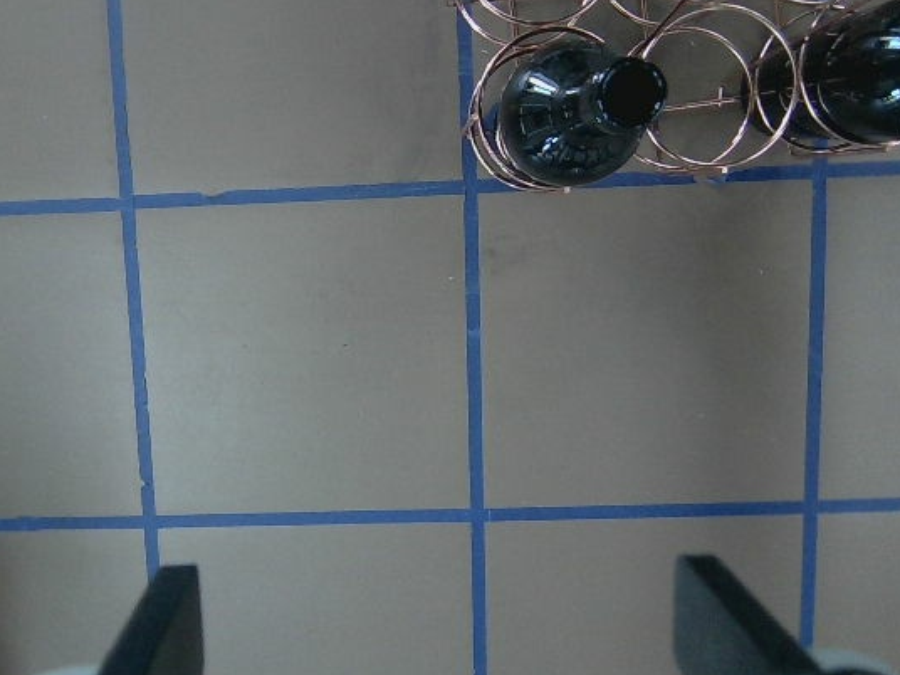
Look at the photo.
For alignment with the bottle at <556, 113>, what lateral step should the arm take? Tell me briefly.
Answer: Should be 73 mm right.
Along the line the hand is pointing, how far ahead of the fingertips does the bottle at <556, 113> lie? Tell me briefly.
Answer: 216 mm more.
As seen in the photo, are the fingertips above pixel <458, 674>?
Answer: Yes.
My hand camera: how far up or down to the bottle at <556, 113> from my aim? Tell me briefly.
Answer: That's 122 mm up, gripper frame.
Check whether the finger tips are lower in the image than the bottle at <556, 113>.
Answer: Yes.
